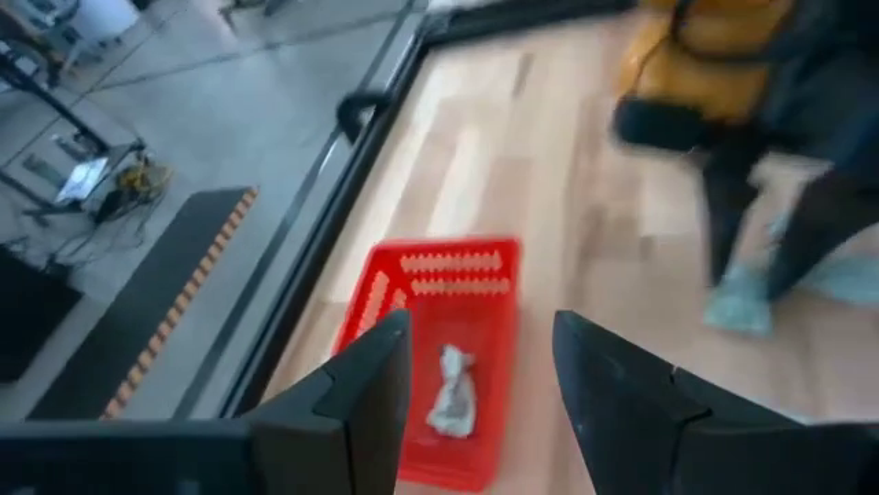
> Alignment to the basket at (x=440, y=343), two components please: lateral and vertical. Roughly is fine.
1 cm left, 12 cm down.
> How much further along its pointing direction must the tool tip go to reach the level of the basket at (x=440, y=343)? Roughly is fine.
18 cm.
